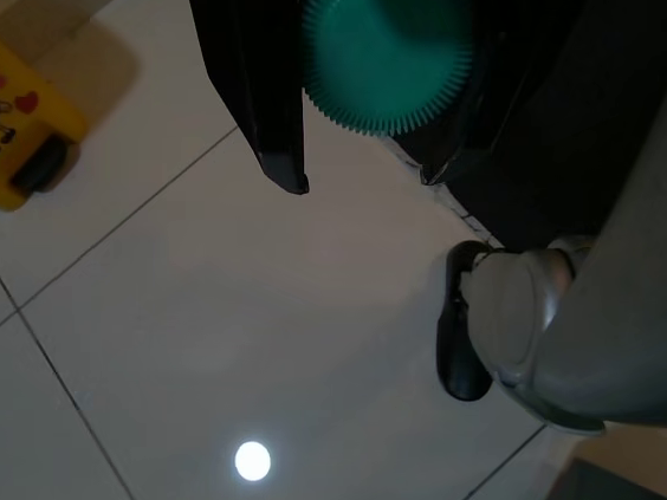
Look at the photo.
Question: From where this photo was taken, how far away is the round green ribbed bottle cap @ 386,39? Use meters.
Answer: 0.078 m from the camera.

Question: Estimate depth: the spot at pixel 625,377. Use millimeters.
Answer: It's about 185 mm away.

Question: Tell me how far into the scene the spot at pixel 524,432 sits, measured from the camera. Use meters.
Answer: The depth is 0.572 m.

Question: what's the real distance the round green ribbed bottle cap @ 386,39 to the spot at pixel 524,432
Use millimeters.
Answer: Best guess: 593 mm.

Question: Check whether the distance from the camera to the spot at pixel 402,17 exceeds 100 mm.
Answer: no

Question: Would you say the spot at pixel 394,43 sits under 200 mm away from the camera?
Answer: yes

